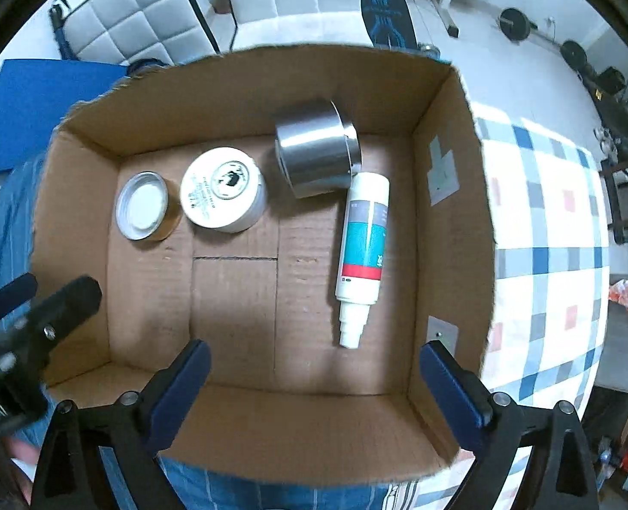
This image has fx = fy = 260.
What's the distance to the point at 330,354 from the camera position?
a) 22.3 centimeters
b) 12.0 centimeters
a
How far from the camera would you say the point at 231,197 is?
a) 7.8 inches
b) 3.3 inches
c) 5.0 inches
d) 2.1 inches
a
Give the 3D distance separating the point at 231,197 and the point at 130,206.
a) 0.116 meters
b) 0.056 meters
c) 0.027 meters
a
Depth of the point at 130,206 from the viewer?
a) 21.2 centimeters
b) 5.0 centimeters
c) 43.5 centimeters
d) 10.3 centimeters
a
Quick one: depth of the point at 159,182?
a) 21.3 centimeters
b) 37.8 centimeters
a
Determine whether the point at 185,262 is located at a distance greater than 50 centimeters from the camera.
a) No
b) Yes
a
